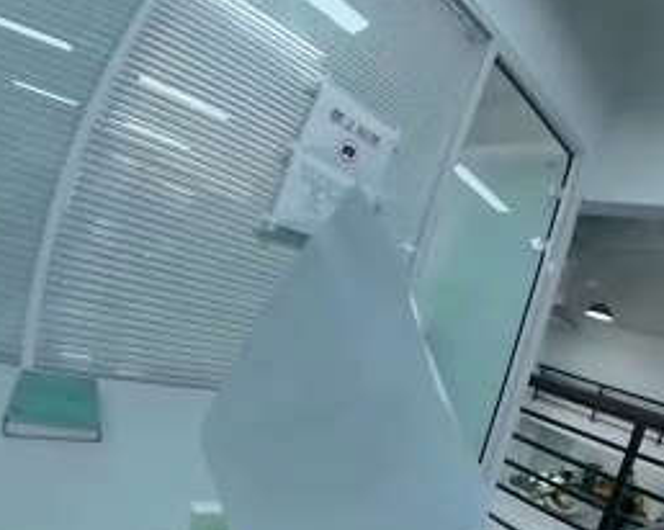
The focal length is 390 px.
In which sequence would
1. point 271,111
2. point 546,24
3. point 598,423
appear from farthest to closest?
point 598,423
point 546,24
point 271,111

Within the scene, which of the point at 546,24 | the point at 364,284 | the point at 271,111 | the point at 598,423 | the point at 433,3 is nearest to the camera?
the point at 364,284

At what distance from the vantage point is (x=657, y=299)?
414.6 centimetres

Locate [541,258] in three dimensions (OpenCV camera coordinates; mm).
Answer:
(1169, -78, 2026)

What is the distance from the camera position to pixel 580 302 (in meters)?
5.03

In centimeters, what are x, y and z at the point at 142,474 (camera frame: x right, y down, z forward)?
(-33.7, 32.0, 61.4)

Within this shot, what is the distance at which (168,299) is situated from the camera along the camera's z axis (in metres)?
1.13

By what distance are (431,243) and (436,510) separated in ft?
4.93

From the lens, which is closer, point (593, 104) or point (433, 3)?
point (433, 3)

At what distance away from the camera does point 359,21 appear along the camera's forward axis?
1320mm

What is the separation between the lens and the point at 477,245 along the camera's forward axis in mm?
1795

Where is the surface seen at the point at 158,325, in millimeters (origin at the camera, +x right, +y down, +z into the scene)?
(-480, 148, 1116)

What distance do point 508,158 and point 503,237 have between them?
1.344 ft

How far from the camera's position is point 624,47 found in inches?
84.27

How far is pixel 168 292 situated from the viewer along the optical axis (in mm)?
1130

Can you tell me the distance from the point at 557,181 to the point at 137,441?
7.524 feet

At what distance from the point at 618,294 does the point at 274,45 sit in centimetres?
552.9

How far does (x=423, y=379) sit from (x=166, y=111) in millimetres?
1171

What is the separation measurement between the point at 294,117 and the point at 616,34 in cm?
238.1

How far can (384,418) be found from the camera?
0.12 metres

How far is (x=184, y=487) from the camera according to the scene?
2.000 ft

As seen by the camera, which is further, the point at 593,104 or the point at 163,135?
the point at 593,104

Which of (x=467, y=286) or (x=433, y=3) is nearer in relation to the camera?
(x=433, y=3)
